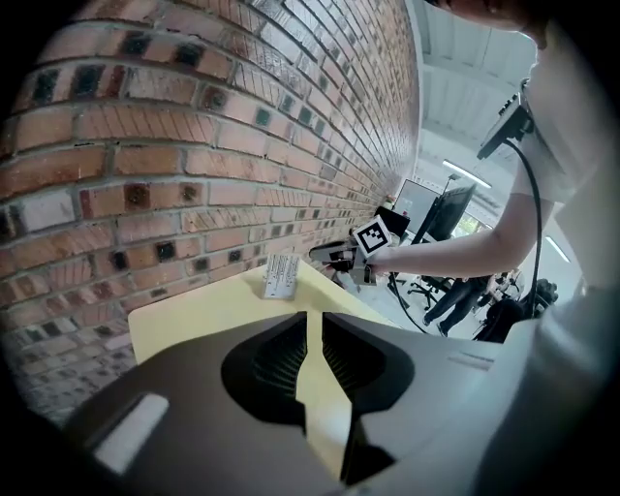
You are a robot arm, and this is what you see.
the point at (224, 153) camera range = 9.4 inches
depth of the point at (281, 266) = 15.4 inches
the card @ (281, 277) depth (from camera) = 15.7 inches
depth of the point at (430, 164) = 112.2 inches
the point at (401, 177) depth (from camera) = 82.0 inches
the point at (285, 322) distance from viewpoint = 3.5 inches
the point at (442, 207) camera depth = 53.8 inches
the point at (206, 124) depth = 7.1 inches
